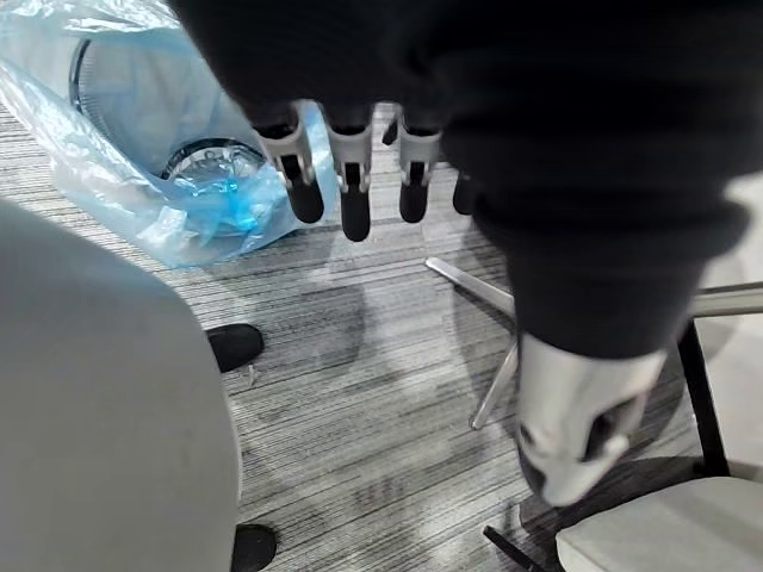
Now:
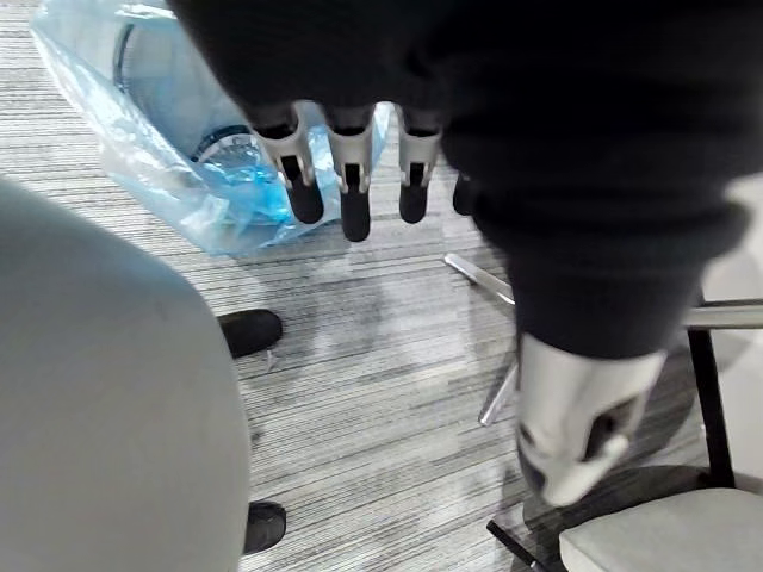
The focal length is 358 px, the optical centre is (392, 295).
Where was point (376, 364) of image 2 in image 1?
[362, 372]
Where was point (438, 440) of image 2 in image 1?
[429, 446]
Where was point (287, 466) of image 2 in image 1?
[275, 484]
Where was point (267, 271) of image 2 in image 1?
[245, 284]
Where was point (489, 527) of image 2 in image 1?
[486, 532]
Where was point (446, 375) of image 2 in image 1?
[434, 380]
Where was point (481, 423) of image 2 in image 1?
[472, 427]
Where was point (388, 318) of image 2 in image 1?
[372, 326]
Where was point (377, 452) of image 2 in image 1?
[367, 463]
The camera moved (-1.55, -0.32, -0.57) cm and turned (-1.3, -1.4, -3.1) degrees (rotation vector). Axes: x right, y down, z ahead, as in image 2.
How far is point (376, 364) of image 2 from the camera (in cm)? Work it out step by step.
In image 1: (362, 372)
Lens distortion: small
Corrected for the turn = (362, 372) rotated by (1.3, 1.4, 3.1) degrees = (367, 362)
Shift in x = 367 − 376 = -9 px, too small to triangulate
Estimated depth ≈ 61.2 cm
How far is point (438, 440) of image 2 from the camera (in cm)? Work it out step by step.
In image 1: (429, 446)
Lens distortion: small
Corrected for the turn = (429, 446) rotated by (1.3, 1.4, 3.1) degrees = (430, 439)
Shift in x = 430 − 438 = -8 px, too small to triangulate
Estimated depth ≈ 64.1 cm
